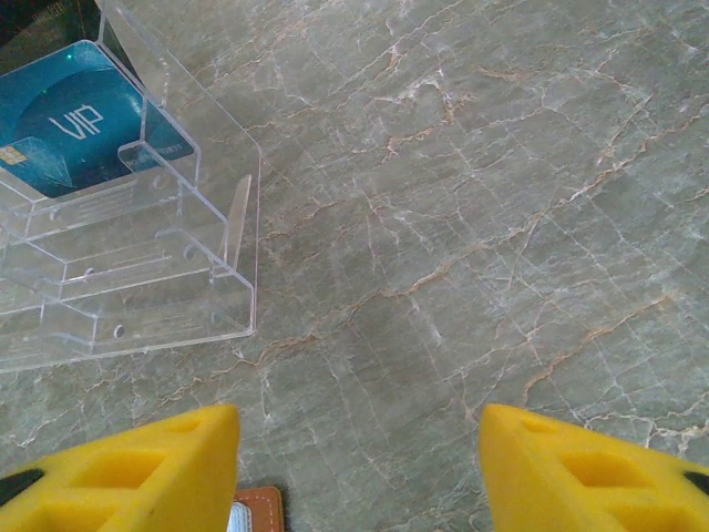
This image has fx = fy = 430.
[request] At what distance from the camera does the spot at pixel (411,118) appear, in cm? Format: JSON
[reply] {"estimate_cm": 20.7}
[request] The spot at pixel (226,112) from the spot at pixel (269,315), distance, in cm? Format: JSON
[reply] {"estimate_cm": 13.1}
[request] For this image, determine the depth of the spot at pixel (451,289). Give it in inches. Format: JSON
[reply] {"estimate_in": 6.8}
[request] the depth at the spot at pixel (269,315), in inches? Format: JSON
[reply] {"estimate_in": 7.8}
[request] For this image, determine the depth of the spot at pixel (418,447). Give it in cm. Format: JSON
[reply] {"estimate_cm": 15.8}
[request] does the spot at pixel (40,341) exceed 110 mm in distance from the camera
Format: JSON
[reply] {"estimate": true}
